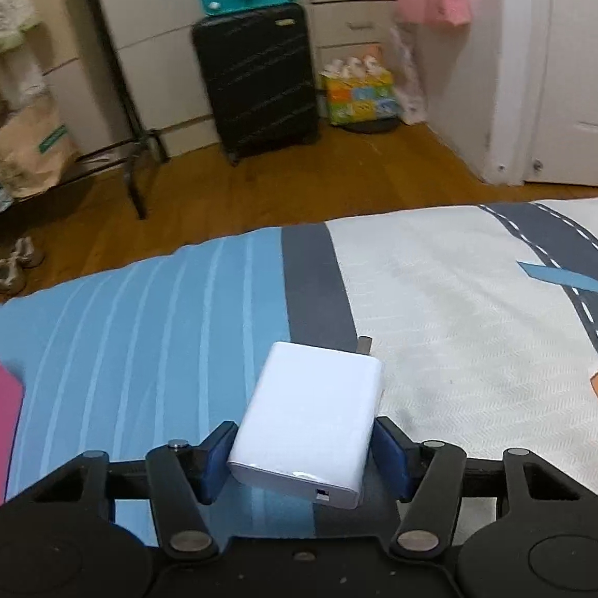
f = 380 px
how wide the white charger cube @ (303, 436) is? around 4 centimeters
Work out whether the black suitcase @ (255, 55) or the white charger cube @ (303, 436) is the more distant one. the black suitcase
